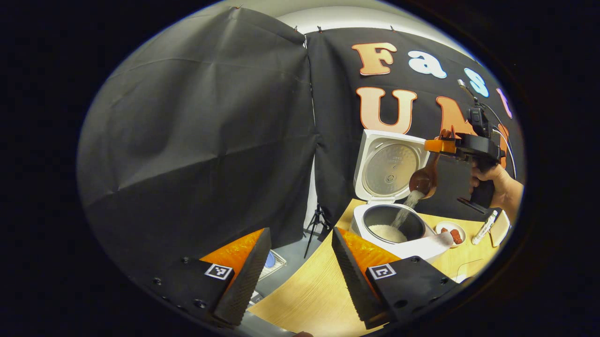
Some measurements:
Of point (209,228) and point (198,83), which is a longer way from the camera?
point (209,228)
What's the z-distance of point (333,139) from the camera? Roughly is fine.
945 mm
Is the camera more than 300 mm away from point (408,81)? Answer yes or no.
yes
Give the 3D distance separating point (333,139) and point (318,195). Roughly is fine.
484 mm
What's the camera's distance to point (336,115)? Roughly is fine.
881 mm
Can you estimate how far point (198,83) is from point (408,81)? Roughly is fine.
950 mm
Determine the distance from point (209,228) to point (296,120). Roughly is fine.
726 mm
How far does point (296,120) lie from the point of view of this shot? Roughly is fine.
787 mm
